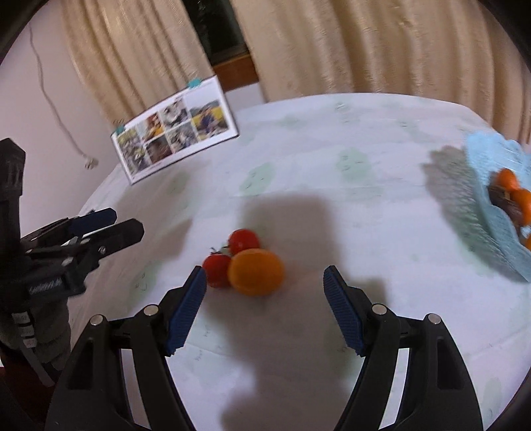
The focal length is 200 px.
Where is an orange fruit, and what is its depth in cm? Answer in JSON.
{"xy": [255, 270], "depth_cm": 13.2}
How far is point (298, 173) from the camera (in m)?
0.241
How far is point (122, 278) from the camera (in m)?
0.207
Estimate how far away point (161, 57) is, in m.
0.457
